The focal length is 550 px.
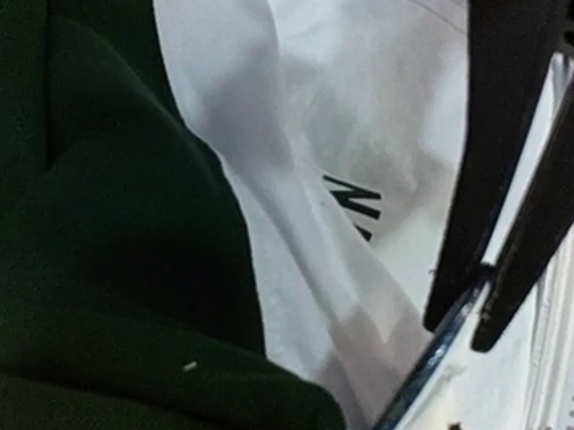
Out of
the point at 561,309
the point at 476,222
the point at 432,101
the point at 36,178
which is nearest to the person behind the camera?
the point at 476,222

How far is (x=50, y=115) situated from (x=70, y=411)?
13.6 centimetres

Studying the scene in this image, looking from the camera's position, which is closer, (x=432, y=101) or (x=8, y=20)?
(x=8, y=20)

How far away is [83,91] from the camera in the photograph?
18.9 centimetres

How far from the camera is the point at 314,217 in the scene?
0.780ft

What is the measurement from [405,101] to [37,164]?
18.0cm

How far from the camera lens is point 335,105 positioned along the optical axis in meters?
0.25

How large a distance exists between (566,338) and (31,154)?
0.33m

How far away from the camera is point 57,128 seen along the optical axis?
7.37 inches

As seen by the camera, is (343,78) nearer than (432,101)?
Yes

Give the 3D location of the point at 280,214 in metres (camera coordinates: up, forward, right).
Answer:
(0.000, 0.238, -0.003)

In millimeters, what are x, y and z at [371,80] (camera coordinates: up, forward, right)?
(67, 266, 41)

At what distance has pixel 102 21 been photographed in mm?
204

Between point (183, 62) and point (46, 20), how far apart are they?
60 millimetres

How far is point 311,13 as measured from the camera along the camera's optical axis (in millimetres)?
256

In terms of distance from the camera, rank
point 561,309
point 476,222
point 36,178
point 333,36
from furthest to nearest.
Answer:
point 561,309, point 333,36, point 36,178, point 476,222

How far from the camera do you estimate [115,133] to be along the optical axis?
0.18 meters

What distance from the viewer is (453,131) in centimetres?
28.7

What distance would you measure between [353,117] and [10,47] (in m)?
0.16

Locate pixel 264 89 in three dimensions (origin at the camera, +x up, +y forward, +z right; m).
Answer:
(0.054, 0.237, -0.010)

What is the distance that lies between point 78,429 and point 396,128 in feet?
0.73

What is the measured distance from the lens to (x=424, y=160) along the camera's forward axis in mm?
273

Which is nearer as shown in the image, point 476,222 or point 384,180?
point 476,222
